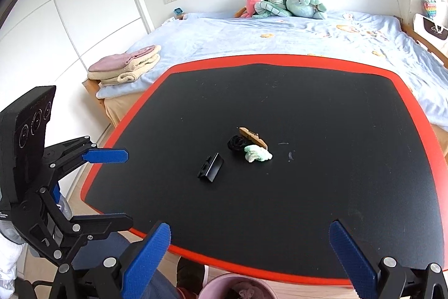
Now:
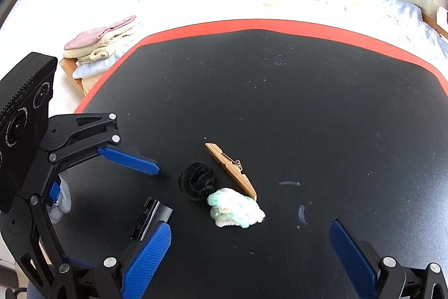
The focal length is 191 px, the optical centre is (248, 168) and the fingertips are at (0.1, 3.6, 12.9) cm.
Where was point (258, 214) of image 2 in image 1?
[269, 155]
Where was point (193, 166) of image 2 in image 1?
[234, 137]
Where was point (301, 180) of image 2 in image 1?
[289, 141]
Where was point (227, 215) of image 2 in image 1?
[254, 154]
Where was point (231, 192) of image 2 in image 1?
[255, 145]
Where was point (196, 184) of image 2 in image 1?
[238, 143]
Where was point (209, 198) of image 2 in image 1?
[244, 148]
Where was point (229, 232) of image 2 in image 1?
[255, 165]
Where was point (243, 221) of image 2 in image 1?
[262, 156]
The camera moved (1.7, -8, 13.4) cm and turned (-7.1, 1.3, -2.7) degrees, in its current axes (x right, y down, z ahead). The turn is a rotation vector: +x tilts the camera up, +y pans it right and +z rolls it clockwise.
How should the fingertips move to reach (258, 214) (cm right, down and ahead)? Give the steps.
Match in image 1: (269, 155)
Lens distortion: small
Corrected for the turn = (269, 155) rotated by (7.1, -1.3, 2.7) degrees = (266, 132)
Parallax in y = 132 - 214 = -82 px
Pixels from centre = 132 - 168 = -36 px
Depth = (focal length * move down - pixels from centre * move ahead) / parallax = (191 * (-8) - (-36) * 13.4) / (-82) = (-1528 - (-482.4)) / (-82) = -1045.6 / (-82) = 12.8 cm
Right of the camera = (x - centre x) * depth / focal length = (258 - 248) * 12.8 / 191 = 0.7 cm
Down from the camera = (y - centre y) * depth / focal length = (214 - 168) * 12.8 / 191 = 3.1 cm
Offset = (right, down, depth) - fingertips = (0.7, 3.1, 12.8) - (0.1, 3.6, 12.9) = (0.6, -0.5, -0.1) cm
Between the fingers? yes
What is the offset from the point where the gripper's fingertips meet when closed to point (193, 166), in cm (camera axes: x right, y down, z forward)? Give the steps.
Match in image 1: (234, 137)
Lens distortion: small
Corrected for the turn = (234, 137) rotated by (7.1, -1.3, 2.7) degrees = (231, 111)
Parallax in y = 111 - 166 = -55 px
Pixels from centre = 111 - 168 = -57 px
Depth = (focal length * move down - pixels from centre * move ahead) / parallax = (191 * (-8) - (-57) * 13.4) / (-55) = (-1528 - (-763.8)) / (-55) = -764.2 / (-55) = 13.9 cm
Right of the camera: about -4.2 cm
Down from the camera: about -0.1 cm
Offset = (right, down, depth) - fingertips = (-4.2, -0.1, 13.9) - (0.1, 3.6, 12.9) = (-4.3, -3.7, 1.0) cm
Between the fingers? no
